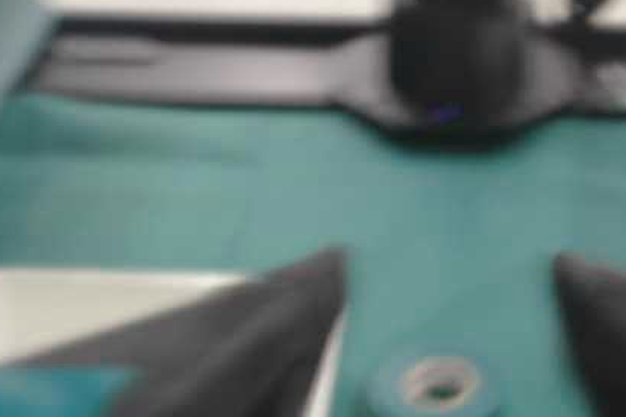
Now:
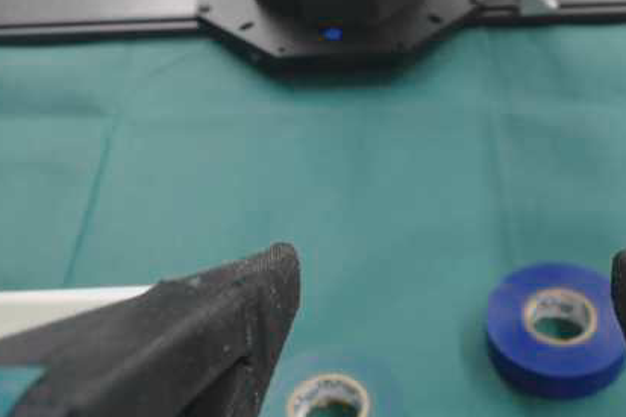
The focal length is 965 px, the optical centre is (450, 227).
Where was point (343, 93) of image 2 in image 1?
[451, 160]
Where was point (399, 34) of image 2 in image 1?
[502, 115]
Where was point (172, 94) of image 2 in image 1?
[307, 152]
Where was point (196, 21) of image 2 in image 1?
[330, 99]
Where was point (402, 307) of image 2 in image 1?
[497, 321]
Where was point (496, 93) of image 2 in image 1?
[583, 167]
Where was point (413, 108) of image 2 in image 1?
[511, 175]
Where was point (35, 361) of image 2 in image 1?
on the gripper
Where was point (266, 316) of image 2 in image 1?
on the gripper
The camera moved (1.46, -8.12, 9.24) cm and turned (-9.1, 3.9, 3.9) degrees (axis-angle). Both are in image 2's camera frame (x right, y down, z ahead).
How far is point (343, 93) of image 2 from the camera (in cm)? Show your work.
In image 1: (451, 160)
Lens distortion: small
With the camera's turn undone = (451, 160) rotated by (9.1, -3.9, -3.9) degrees = (374, 5)
Disparity in y = 5 − 93 = -88 px
Pixels from centre = 5 − 227 = -222 px
Depth = (focal length × move down − pixels from centre × move ahead) ÷ disparity = (965 × (-8.12) − (-222) × 9.24) ÷ (-88) = (-7835.8 − (-2051.28)) ÷ (-88) = -5784.52 ÷ (-88) = 65.7 cm
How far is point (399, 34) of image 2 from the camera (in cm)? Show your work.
In image 1: (502, 115)
Lens distortion: small
With the camera's turn undone = (502, 115) rotated by (9.1, -3.9, -3.9) degrees = (423, -45)
Disparity in y = -45 − 34 = -79 px
Pixels from centre = -45 − 227 = -272 px
Depth = (focal length × move down − pixels from centre × move ahead) ÷ disparity = (965 × (-8.12) − (-272) × 9.24) ÷ (-79) = (-7835.8 − (-2513.28)) ÷ (-79) = -5322.52 ÷ (-79) = 67.4 cm
